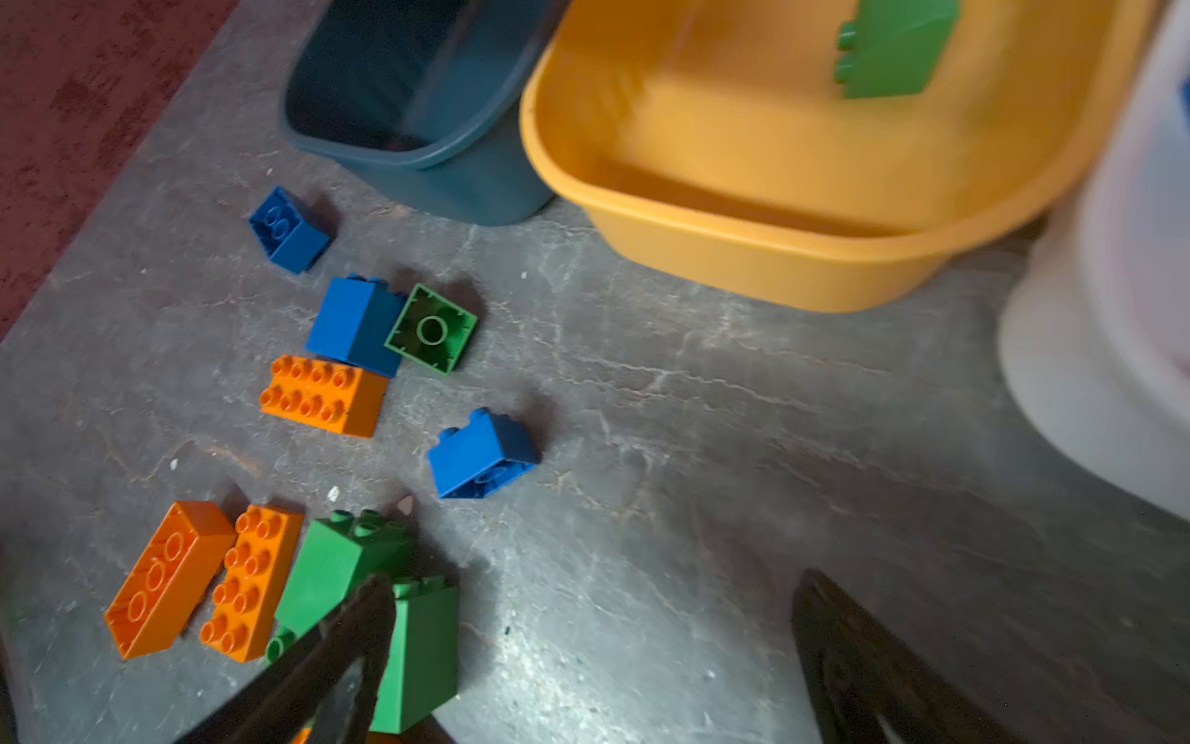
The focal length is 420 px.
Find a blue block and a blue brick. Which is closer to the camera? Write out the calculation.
Blue block: at (481, 456), depth ≈ 16.2 cm
Blue brick: at (291, 239), depth ≈ 25.9 cm
Depths: 16.2 < 25.9
Answer: blue block
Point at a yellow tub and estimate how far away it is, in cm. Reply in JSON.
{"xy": [799, 197], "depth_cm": 17.6}
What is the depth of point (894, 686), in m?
0.062
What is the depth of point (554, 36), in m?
0.159
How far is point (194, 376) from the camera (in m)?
0.291
